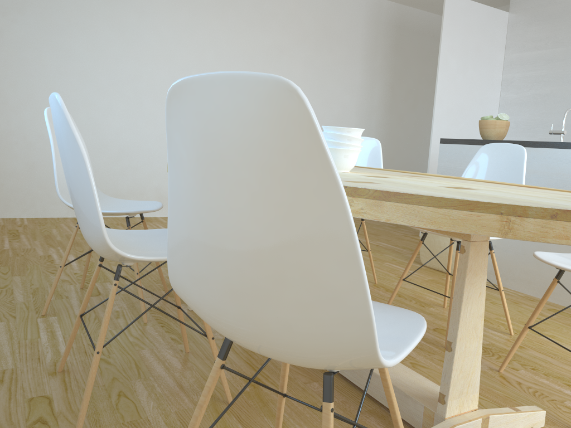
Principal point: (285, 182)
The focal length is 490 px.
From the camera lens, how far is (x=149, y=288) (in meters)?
2.60

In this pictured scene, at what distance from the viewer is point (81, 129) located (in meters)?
4.51

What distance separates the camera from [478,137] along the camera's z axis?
5.22m

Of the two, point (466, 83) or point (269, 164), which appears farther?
point (466, 83)

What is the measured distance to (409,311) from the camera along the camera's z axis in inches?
40.7

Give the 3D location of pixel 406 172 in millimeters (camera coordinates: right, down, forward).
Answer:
(536, -46, 2193)

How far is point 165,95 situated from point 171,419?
12.7 ft

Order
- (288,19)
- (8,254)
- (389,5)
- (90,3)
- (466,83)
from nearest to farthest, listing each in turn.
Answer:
(8,254), (90,3), (466,83), (288,19), (389,5)

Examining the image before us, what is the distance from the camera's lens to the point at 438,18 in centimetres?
659

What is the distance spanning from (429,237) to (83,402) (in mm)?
2777

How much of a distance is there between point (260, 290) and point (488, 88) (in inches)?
201

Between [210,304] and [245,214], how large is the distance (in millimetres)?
213

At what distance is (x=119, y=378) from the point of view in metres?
1.63

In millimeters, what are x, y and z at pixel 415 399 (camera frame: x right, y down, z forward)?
(380, 632, 1440)

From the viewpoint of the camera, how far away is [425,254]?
3.61m

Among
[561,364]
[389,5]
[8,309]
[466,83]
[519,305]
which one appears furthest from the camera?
[389,5]

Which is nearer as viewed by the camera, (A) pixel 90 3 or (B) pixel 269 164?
(B) pixel 269 164

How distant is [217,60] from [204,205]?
4.55 metres

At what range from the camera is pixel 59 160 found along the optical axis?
2176mm

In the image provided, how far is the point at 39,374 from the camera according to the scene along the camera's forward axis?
1608mm

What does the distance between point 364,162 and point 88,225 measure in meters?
2.06

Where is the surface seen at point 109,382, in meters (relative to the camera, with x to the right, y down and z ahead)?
(-0.57, 0.64, 1.59)

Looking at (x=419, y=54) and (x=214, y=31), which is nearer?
(x=214, y=31)
